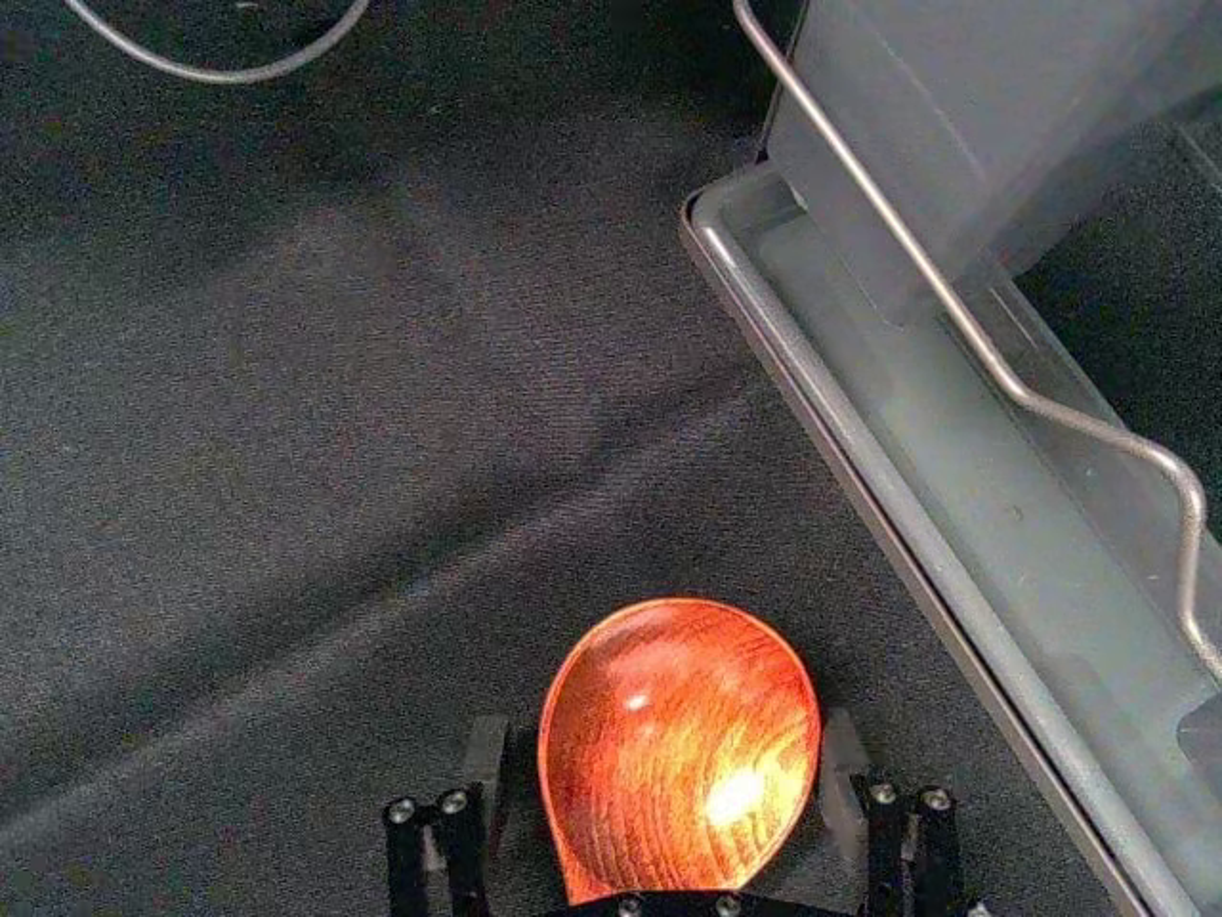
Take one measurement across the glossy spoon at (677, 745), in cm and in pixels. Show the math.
Real size ≈ 6.5 cm
Endpoints: (540, 758), (819, 733)
Apparent size = √((819 - 540)² + (758 - 733)²) = 280 px
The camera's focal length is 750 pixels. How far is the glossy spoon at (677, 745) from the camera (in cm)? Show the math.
Distance = focal length × real size / apparent size = 750 × 6.5 / 280 = 17.4 cm
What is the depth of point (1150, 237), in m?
0.230
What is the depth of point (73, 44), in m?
0.244
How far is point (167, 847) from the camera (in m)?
0.179
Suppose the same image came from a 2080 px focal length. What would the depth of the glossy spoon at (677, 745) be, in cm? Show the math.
Distance = focal length × real size / apparent size = 2080 × 6.5 / 280 = 48.3 cm
